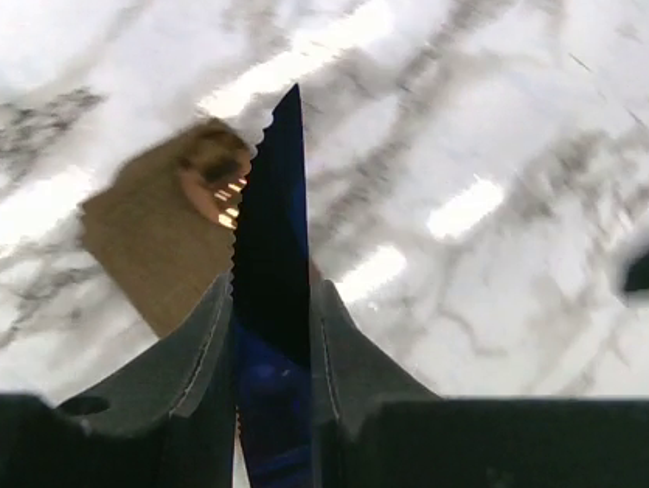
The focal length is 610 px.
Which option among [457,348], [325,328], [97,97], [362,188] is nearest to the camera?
[325,328]

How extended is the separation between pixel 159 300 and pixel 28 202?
0.084 meters

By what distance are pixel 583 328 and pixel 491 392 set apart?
0.247ft

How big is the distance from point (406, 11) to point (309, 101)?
0.079 metres

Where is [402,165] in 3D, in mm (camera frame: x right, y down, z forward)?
(46, -46, 355)

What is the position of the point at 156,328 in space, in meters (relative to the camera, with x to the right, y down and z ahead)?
(-0.084, 0.042, 0.301)

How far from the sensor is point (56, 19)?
11.64 inches

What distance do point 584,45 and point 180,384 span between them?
0.380 metres

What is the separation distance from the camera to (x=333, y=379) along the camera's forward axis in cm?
8.7

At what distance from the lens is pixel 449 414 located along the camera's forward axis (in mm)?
34

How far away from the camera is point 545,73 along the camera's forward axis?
377 millimetres

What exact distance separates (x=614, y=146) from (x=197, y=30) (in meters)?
0.272

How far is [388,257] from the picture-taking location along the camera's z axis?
1.175 ft

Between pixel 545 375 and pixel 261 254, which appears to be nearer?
pixel 261 254

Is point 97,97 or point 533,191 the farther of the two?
point 533,191

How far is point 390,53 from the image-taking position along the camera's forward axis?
0.347 meters

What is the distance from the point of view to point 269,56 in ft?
1.075

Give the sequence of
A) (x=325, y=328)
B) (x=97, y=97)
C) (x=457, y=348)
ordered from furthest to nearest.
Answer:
1. (x=457, y=348)
2. (x=97, y=97)
3. (x=325, y=328)

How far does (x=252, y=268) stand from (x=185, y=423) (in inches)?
2.45

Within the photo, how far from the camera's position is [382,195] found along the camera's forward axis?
35.4 cm

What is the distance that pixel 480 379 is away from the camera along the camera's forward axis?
38.3 centimetres

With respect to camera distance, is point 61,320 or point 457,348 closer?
point 61,320

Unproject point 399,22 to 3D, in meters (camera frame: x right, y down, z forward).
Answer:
(0.043, -0.128, 0.347)
